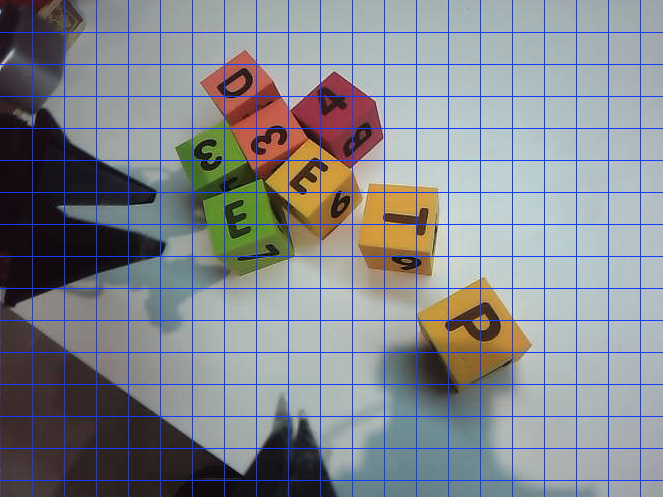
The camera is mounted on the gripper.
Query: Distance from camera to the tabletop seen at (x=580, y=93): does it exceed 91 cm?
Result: no
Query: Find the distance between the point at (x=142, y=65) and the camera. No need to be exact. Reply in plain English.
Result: About 52 cm from the camera.
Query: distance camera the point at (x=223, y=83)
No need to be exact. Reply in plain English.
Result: Its depth is about 41 cm.
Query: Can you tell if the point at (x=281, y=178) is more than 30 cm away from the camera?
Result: yes
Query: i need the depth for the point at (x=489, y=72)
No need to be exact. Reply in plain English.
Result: I'd estimate 42 cm.
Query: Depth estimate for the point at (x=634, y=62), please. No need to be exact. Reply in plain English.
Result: The camera is 39 cm from the point at (x=634, y=62).
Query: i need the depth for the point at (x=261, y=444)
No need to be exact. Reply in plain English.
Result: About 34 cm from the camera.
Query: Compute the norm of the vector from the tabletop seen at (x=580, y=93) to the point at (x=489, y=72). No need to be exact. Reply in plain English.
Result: Around 8 cm, point to point.
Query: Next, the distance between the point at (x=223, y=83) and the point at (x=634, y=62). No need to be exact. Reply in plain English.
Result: ~35 cm
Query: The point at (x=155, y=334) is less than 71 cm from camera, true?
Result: yes
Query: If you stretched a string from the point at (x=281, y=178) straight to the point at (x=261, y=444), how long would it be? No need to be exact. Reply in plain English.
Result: About 20 cm apart.
